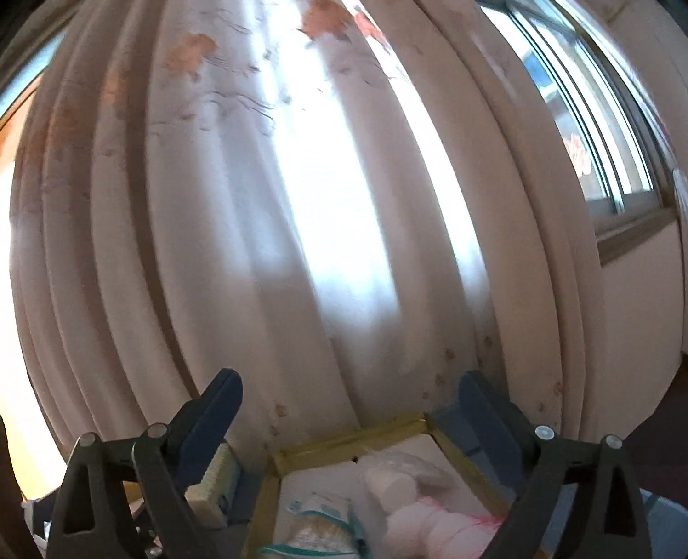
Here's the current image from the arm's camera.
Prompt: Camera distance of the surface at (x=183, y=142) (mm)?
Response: 294 millimetres

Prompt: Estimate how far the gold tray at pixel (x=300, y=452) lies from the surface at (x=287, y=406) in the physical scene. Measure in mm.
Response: 63 millimetres

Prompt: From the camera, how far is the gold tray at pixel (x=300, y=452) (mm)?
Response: 298 millimetres

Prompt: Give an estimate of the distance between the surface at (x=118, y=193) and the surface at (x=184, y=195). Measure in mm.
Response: 109 millimetres

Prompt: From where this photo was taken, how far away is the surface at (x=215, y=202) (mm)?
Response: 302 millimetres

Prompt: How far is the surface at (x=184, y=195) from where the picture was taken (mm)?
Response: 299 millimetres

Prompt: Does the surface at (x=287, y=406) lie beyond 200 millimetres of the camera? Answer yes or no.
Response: Yes

